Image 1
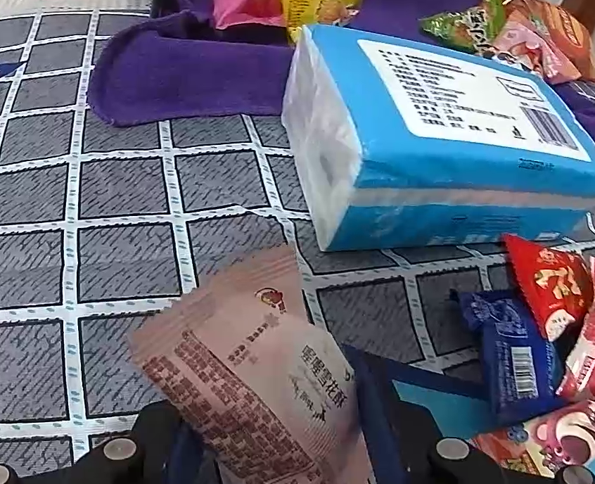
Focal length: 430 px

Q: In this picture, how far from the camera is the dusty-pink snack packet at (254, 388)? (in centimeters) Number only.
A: 9.5
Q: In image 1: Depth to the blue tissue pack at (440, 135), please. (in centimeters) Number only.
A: 14.5
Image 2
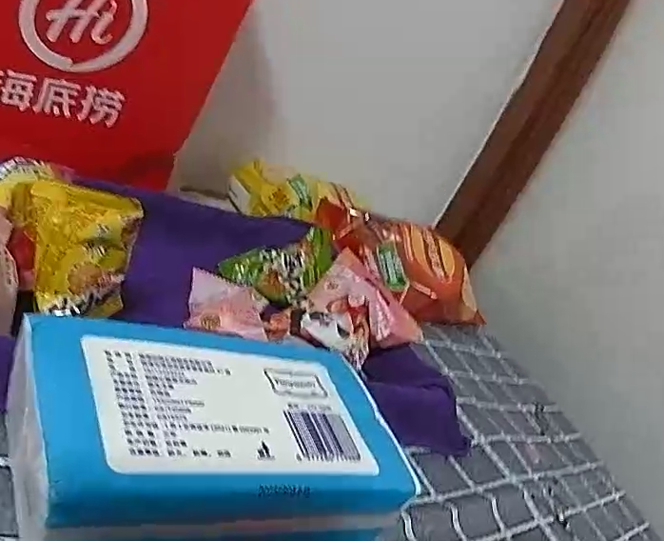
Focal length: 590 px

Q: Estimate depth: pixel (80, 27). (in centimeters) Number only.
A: 34.8
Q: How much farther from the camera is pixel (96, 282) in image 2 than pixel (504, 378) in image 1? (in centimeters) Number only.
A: 13.6
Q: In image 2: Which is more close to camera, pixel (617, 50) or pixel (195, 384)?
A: pixel (195, 384)
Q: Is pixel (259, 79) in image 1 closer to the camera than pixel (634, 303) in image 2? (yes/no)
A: yes
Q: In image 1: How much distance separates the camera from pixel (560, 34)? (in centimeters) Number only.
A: 40.0
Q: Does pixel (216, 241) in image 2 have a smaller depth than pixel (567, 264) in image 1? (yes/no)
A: no
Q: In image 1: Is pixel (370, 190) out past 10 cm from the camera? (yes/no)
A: yes
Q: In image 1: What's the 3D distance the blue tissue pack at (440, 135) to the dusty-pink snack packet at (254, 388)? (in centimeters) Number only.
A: 10.6
